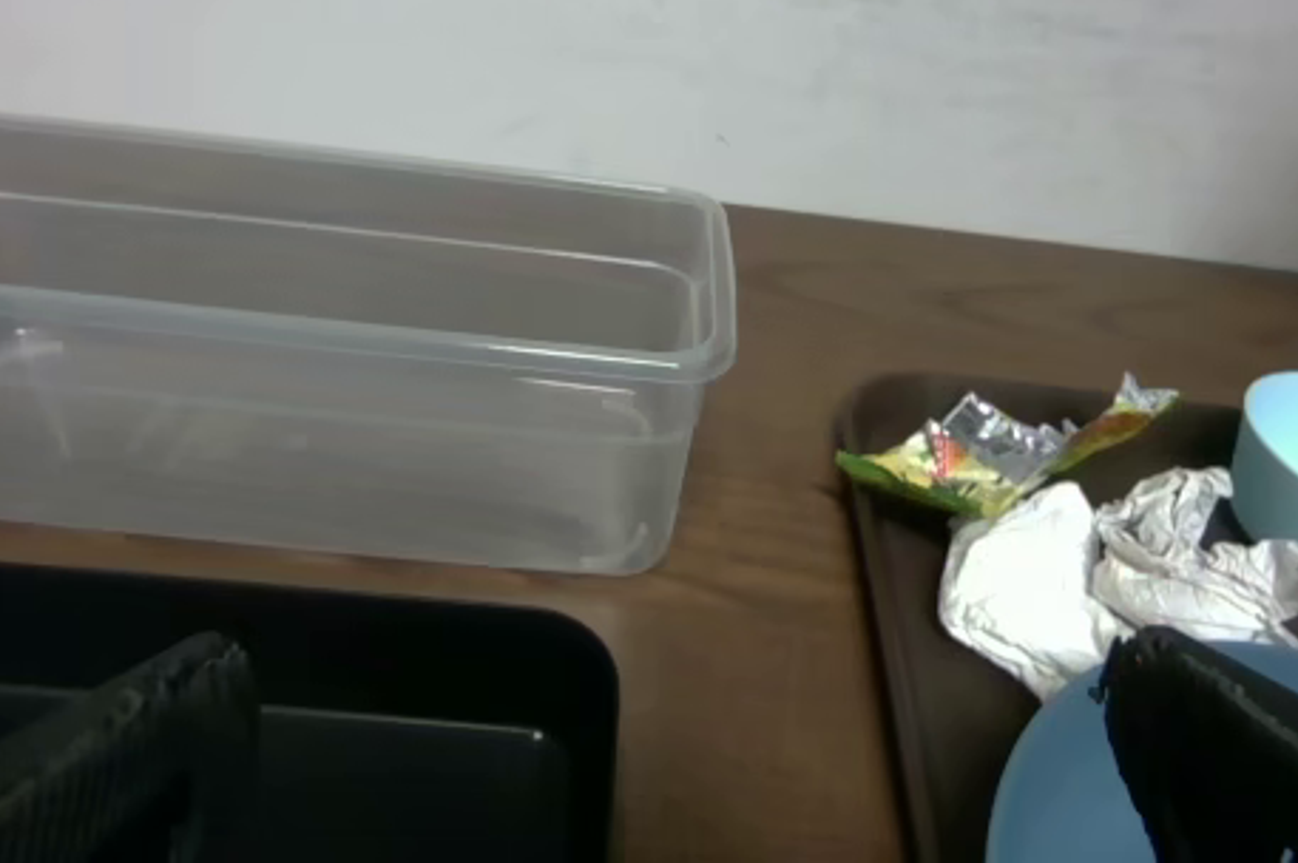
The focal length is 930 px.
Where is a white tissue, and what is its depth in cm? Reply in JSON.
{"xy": [1063, 574], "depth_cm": 31.4}
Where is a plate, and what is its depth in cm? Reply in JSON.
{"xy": [1063, 818], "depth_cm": 23.6}
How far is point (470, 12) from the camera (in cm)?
55.5
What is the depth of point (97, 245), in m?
0.385
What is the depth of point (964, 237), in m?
0.617
